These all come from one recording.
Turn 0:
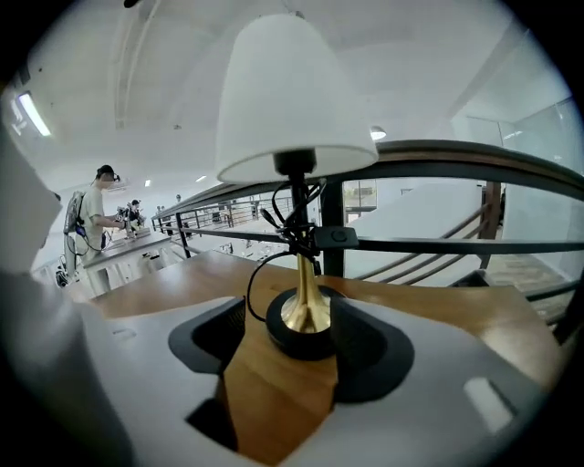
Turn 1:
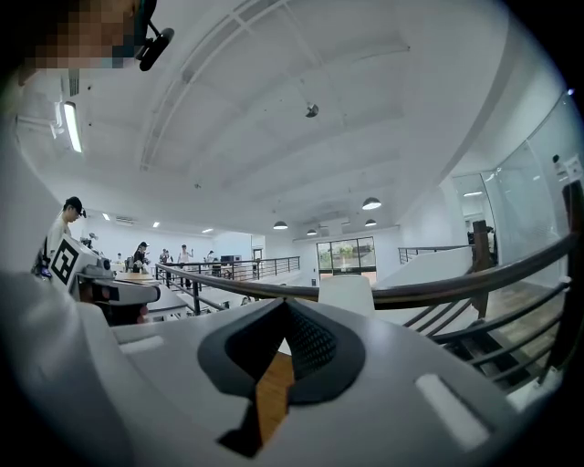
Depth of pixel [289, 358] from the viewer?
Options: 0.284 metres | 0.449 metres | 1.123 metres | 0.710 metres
0.449 metres
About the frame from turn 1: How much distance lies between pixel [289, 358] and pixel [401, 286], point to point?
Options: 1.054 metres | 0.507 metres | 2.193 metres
0.507 metres
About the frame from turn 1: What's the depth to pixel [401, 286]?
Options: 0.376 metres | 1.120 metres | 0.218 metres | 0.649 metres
0.376 metres
